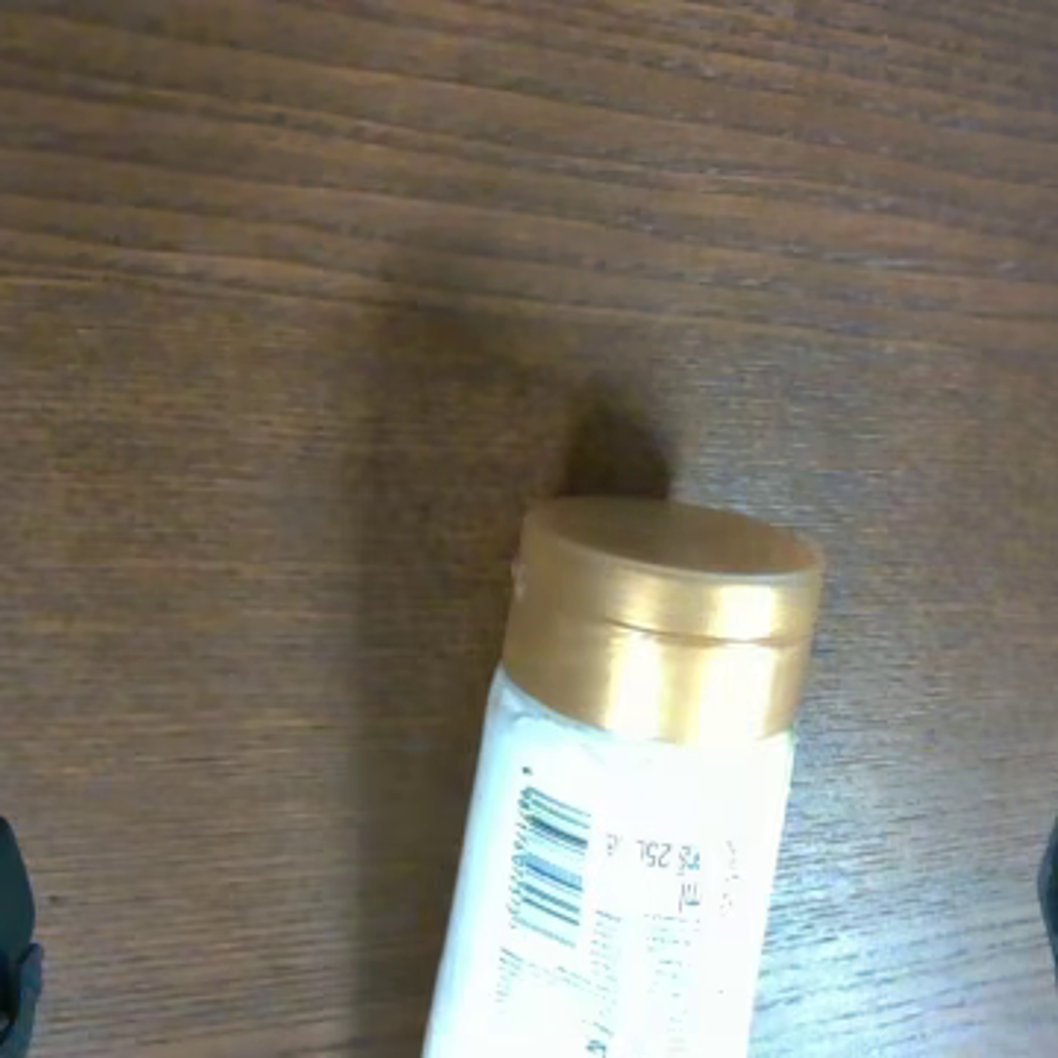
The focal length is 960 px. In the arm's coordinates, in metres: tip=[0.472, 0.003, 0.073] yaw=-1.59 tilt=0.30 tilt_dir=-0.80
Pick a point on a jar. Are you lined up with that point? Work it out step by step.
Jar: pixel (601, 965)
Going straight down, the gripper lands at: (413, 610)
Error right in the picture: about 0.024 m
Error up in the picture: about -0.045 m
Picture right, in the arm's axes = (cos(yaw), sin(yaw)) = (cos(-1.59), sin(-1.59)) = (-0.019, -1.000)
Picture up, in the arm's axes = (-sin(yaw), cos(yaw)) = (1.000, -0.019)
Move = error right * picture right + error up * picture up = 0.024 * (-0.019, -1.000) + (-0.045) * (1.000, -0.019) = (-0.045, -0.023) m
Target = tip + move = (0.472, 0.003) + (-0.045, -0.023) = (0.427, -0.020) m
Distance to move = sqrt((-0.045)^2 + (-0.023)^2) = 0.051 m
Lined up (within 0.02 m)? 0.051 >= 0.02, so no
